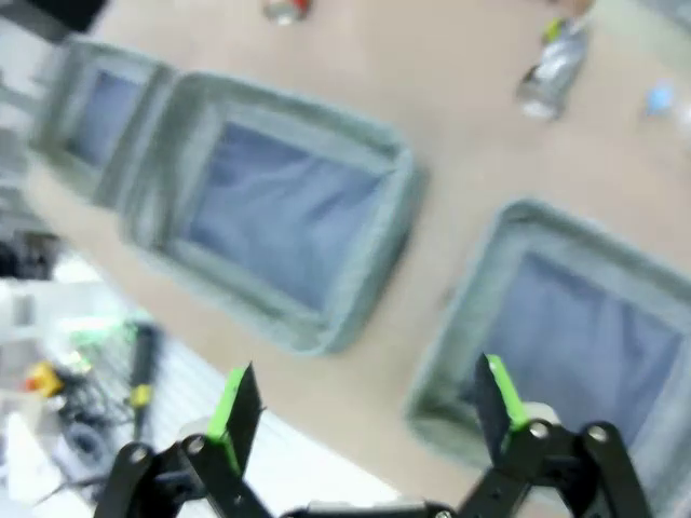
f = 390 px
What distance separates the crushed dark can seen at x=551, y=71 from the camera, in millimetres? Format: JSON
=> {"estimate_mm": 318}
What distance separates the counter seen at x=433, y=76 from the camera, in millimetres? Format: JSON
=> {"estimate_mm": 398}
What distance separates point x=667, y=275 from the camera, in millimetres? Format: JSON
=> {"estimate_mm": 254}
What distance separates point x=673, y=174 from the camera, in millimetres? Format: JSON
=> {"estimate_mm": 310}
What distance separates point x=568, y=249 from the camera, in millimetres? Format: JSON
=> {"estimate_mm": 330}
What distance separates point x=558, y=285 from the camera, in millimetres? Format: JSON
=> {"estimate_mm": 337}
